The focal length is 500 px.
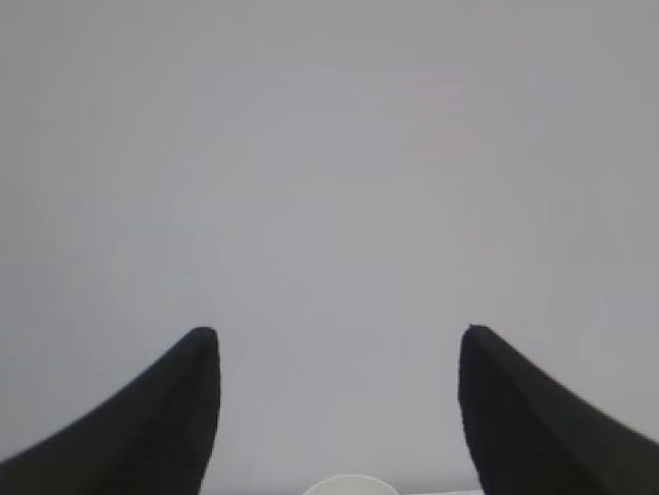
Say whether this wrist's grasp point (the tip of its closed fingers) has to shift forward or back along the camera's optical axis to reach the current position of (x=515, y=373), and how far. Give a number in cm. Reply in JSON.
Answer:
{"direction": "back", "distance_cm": 2.7}

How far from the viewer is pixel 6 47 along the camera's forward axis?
1.428ft

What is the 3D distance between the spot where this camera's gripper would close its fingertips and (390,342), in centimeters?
41.6

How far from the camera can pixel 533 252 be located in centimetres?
49.7

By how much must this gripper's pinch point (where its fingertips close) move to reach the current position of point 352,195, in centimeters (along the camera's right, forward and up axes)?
(1.9, 35.1, 6.5)

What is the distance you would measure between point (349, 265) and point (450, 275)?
0.10 meters

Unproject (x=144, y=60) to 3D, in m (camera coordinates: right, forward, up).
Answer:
(-0.159, 0.440, 0.147)

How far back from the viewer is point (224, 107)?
44.9 centimetres

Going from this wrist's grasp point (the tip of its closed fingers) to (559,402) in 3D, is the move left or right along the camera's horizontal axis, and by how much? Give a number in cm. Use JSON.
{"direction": "right", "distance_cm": 3.6}

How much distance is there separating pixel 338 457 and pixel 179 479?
1.677 ft

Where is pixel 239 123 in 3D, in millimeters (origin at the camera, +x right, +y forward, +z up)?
(-80, 452, 96)

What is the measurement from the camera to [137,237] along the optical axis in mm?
477

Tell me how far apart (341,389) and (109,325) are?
244mm

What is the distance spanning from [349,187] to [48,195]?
275 millimetres

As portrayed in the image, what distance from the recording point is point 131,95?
0.45m

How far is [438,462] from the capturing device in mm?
566

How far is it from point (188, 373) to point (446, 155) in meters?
0.40

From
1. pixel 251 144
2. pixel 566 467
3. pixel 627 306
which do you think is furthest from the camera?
pixel 627 306

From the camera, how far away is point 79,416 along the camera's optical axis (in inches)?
20.57

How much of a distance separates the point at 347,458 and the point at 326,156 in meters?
0.34

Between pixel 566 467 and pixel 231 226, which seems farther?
pixel 231 226

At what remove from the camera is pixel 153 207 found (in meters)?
0.47

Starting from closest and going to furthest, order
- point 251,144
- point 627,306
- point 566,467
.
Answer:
point 566,467
point 251,144
point 627,306

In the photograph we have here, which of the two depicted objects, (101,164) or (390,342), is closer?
(101,164)

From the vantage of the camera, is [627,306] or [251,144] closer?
[251,144]

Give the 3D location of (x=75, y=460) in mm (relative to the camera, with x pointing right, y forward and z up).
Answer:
(-34, 69, -31)

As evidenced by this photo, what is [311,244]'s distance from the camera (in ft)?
1.59
